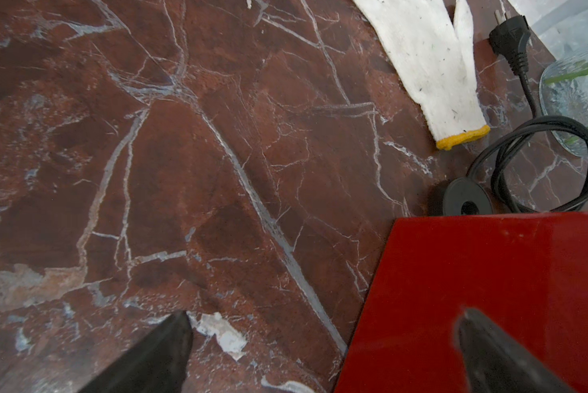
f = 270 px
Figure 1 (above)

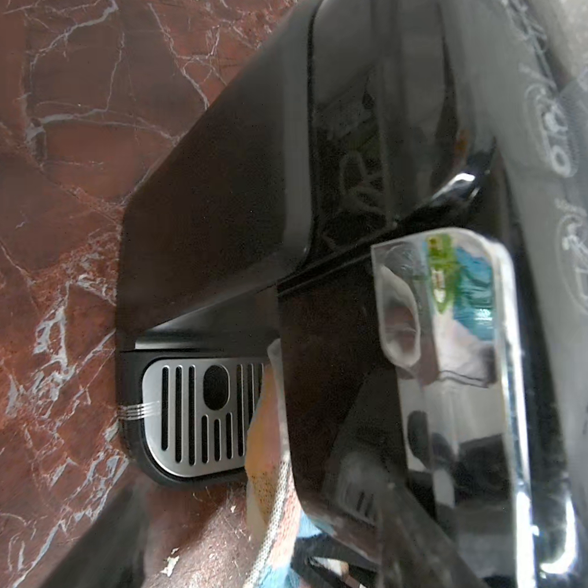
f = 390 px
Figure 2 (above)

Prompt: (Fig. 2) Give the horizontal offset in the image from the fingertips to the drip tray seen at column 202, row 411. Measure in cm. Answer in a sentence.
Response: To be in line with the drip tray seen at column 202, row 411, the fingertips should slide 3.9 cm left.

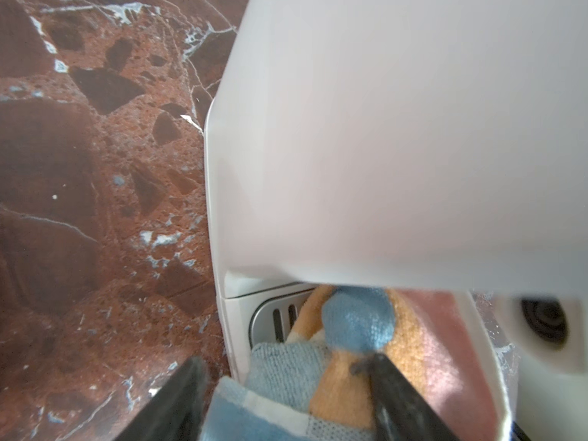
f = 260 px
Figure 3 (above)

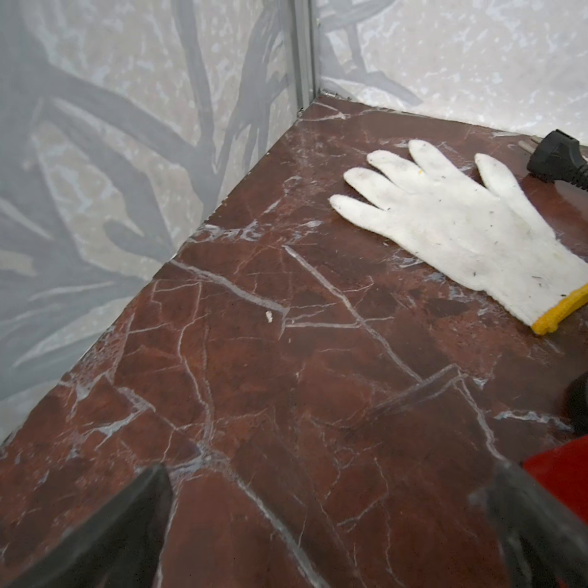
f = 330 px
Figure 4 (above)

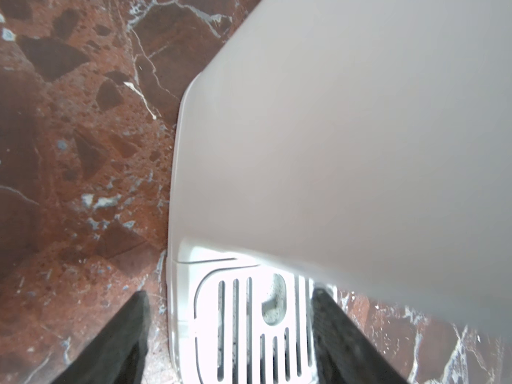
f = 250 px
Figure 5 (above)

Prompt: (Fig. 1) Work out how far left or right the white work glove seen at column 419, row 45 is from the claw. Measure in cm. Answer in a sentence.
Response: I need to move sideways to line up with the white work glove seen at column 419, row 45, and the move is 9.1 cm right.

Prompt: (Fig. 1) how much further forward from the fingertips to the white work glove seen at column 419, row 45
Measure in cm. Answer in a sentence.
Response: The white work glove seen at column 419, row 45 lies ahead of the gripper tips, along the gripper axis, by 21.6 cm.

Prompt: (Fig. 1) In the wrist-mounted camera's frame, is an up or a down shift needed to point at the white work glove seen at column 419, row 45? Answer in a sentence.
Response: Per the wrist feed, pointing the jaws at the white work glove seen at column 419, row 45 needs a move up.

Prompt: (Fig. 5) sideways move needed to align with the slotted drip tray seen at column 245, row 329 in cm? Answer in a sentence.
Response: Lining my fingers up with the slotted drip tray seen at column 245, row 329 takes a sideways move of 1.0 cm right.

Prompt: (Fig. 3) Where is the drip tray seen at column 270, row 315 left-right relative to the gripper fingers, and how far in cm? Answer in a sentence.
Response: The left/right gap between the gripper fingers and the drip tray seen at column 270, row 315 measures 1.0 cm left.

